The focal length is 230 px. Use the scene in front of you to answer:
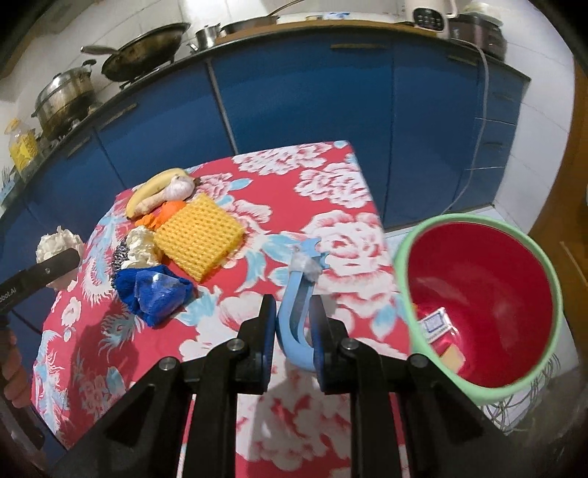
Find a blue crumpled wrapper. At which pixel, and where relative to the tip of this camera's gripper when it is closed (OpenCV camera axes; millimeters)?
[154, 294], offset (-132, 11, 52)

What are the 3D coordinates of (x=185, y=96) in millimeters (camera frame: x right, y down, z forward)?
(-267, -363, 426)

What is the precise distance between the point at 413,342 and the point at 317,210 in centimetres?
18.0

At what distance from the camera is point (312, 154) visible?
0.371 meters

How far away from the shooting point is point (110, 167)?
0.491m

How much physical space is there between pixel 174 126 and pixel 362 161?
55.5cm

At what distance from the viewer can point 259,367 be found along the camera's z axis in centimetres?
6.9

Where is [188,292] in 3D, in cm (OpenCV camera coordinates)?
(-9.8, 4.6, 19.3)

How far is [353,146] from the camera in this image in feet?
1.981

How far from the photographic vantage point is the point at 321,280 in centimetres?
20.1

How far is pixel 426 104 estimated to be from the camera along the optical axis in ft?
1.663

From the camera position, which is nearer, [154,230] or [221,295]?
[221,295]

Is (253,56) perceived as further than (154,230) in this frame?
Yes

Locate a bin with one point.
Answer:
(496, 286)

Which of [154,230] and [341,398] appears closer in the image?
[341,398]

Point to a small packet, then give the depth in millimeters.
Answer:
(435, 325), 349 millimeters

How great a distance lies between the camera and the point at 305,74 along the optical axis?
437mm

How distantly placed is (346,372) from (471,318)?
1.371 feet

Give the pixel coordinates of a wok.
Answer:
(147, 51)

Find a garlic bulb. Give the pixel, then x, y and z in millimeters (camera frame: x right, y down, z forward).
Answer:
(180, 187), at (-180, -89, 322)

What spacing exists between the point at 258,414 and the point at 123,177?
2.355ft

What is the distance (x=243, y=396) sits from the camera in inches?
5.55

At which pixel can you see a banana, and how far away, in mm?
[154, 189], 365 mm
